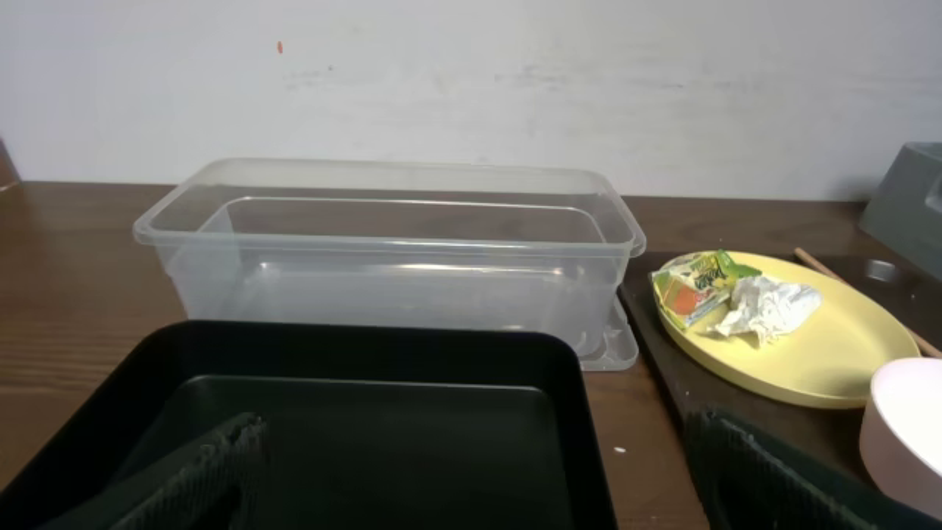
The gripper is, relative to the white scrap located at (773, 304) in this image, on the left.
To sit at the horizontal centre of the frame, the plate located at (810, 370) should move left.
